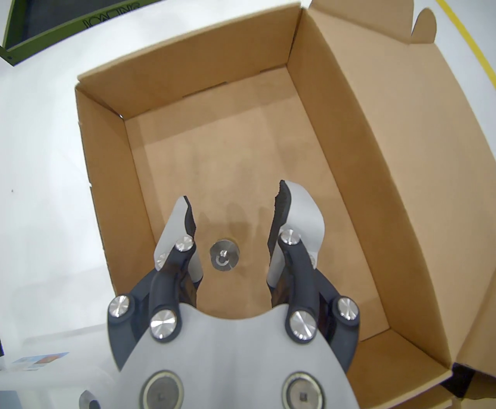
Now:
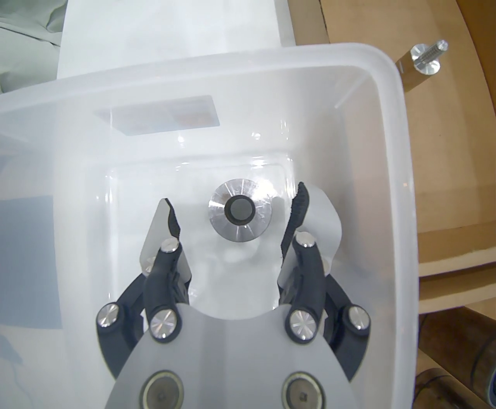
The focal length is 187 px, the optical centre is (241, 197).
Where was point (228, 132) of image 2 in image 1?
[83, 344]
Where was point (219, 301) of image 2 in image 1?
out of view
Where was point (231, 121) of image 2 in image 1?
[73, 353]
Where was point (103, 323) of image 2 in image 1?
on the gripper
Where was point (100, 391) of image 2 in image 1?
out of view
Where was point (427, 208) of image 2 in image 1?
hidden
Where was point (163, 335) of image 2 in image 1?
on the gripper
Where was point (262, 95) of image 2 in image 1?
[66, 367]
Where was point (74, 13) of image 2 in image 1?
out of view
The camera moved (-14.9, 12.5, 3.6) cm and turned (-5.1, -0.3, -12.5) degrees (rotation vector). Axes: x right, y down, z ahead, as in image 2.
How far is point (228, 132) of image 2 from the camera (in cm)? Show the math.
Same point in image 1: (83, 344)
Lens distortion: too large to triangulate
Depth ~ 12.3 cm
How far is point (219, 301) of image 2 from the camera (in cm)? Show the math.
Same point in image 1: out of view, so can't triangulate
Depth ~ 15.8 cm
